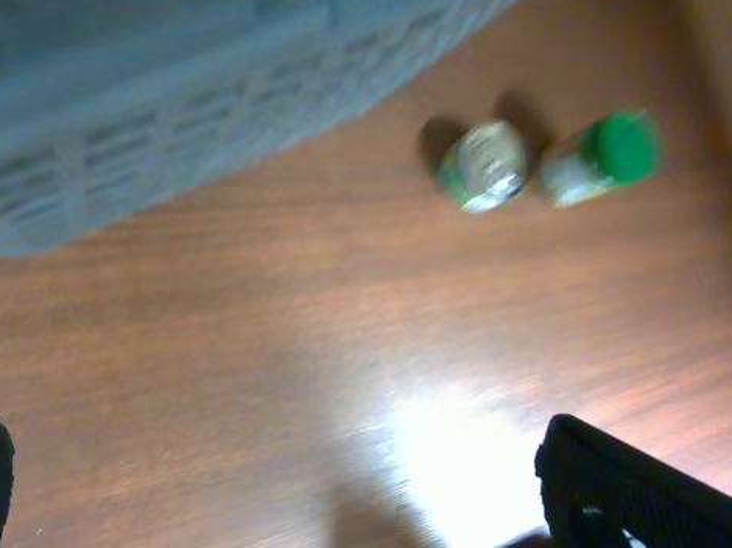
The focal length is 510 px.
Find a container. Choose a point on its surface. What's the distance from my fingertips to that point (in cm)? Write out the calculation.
Where the fingertips would meet: at (290, 448), depth ≈ 9.5 cm
Container: at (603, 159), depth ≈ 45.3 cm
Ahead = object depth − fingertip depth = 45.3 − 9.5 = 35.8 cm
Right of the fingertips ≈ 27.9 cm
Down from the fingertips ≈ -13.3 cm
Distance = √(ahead² + right² + down²) = √(35.8² + 27.9² + (-13.3)²) = 47.3 cm
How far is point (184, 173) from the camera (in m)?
0.315
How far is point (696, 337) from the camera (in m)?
0.565
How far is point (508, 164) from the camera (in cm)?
47.2
